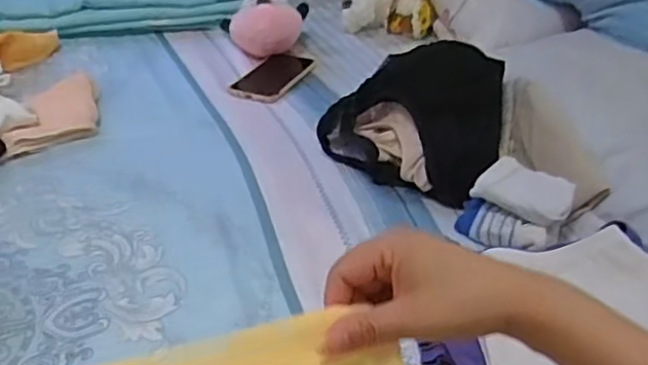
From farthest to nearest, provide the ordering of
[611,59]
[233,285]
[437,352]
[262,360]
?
[611,59], [233,285], [437,352], [262,360]

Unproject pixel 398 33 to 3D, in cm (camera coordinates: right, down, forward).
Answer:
(12.7, -24.8, 112.2)

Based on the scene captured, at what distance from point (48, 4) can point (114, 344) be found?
28.39 inches

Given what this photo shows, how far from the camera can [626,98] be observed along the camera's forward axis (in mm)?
755

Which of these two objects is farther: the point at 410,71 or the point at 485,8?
the point at 485,8

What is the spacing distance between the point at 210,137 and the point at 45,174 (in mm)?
197

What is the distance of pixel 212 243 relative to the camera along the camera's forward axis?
0.665m

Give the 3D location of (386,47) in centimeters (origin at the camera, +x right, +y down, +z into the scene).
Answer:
(10.7, -22.7, 113.6)

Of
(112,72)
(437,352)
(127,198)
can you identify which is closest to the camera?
(437,352)

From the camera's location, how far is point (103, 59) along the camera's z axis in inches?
39.85

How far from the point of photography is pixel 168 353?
1.066 ft

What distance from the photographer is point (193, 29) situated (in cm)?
111.1

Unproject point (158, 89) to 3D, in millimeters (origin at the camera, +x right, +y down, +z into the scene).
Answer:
(-230, -126, 921)

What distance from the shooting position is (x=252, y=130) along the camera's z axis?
33.57 inches

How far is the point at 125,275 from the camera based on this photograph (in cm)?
62.8

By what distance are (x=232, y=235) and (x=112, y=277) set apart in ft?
0.414

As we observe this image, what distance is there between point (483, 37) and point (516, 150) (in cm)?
28.8

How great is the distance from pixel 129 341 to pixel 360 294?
0.894 ft

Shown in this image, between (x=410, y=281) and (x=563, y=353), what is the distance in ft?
0.285

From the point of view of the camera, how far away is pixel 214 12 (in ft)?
3.638

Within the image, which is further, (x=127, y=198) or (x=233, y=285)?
(x=127, y=198)

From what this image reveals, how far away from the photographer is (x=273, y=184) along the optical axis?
0.749m

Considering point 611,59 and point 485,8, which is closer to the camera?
point 611,59
